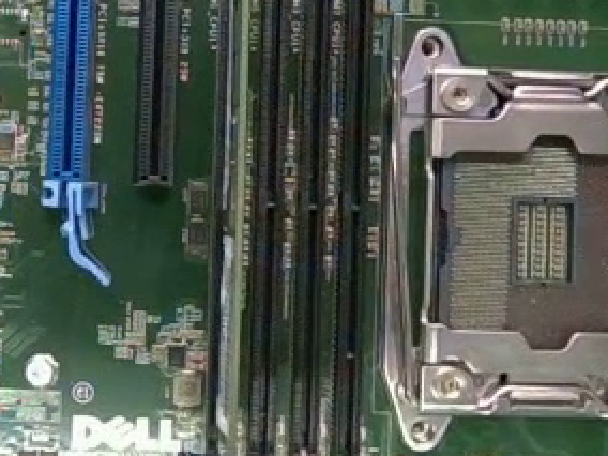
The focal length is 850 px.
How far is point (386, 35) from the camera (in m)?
0.21
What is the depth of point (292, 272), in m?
0.21
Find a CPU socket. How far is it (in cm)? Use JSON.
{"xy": [549, 287], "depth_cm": 20.6}
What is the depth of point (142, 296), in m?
0.21
